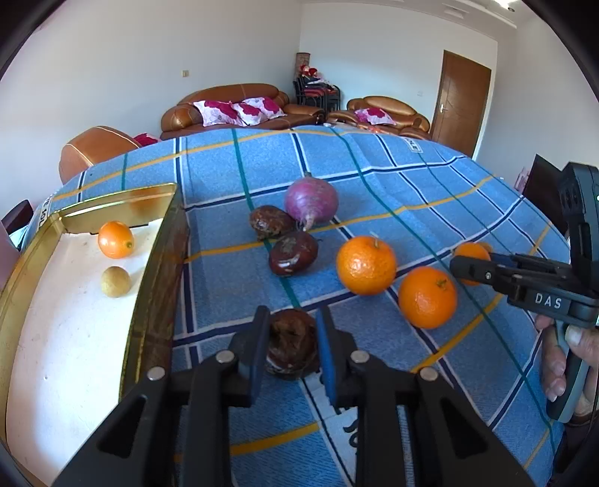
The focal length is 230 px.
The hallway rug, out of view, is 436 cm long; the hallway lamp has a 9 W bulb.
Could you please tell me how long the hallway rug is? The hallway rug is 436 cm long.
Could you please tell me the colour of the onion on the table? Purple
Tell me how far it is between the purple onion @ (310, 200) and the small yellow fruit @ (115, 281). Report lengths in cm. 18.0cm
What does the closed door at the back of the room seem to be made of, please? The door seems to be made of wood.
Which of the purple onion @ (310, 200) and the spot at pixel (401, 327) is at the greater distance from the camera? The purple onion @ (310, 200) is further away.
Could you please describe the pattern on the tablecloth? Crossing lines in a plaid-like check
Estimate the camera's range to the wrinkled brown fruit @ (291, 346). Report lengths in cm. 10.7cm from the camera.
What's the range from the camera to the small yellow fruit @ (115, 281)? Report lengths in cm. 13.7cm or so.
